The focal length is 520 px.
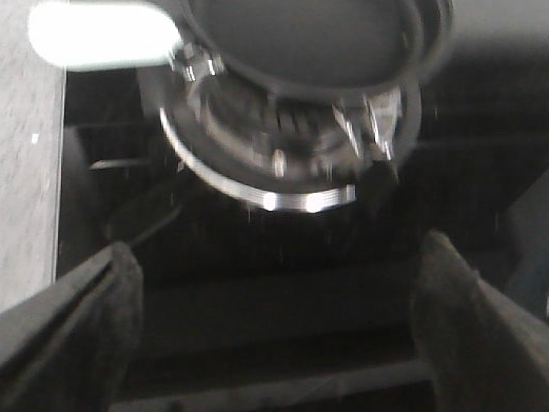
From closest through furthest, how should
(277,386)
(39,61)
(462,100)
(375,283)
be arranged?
(277,386) → (375,283) → (39,61) → (462,100)

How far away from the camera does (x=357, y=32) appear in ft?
1.014

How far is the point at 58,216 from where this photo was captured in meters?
0.308

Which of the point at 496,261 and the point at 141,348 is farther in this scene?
the point at 496,261

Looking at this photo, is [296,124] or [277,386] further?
[296,124]

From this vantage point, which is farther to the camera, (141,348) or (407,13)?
(407,13)

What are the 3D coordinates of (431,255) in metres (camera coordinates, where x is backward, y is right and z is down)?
(-0.106, 0.032, 0.010)

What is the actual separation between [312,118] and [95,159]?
138 mm

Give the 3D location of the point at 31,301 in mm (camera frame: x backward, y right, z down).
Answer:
(-83, -37, 15)

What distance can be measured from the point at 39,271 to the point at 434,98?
0.289 meters

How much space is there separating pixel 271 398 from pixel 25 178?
193 millimetres

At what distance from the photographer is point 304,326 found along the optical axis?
29.5 cm

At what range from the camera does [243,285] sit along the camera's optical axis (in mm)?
301

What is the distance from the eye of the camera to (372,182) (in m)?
0.300

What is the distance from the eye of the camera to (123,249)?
0.104 m

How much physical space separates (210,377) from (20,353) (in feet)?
0.716

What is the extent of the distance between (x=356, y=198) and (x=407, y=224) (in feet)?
0.120

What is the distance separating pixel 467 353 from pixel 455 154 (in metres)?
0.292

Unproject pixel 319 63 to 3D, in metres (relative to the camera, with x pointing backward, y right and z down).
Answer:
(-0.295, 0.026, -0.083)

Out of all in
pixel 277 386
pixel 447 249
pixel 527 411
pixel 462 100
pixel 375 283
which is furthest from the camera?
pixel 462 100

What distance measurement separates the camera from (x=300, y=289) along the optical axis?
0.304m

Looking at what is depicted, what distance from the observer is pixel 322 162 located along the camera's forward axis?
32.9 centimetres

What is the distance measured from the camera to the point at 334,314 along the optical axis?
0.299 metres
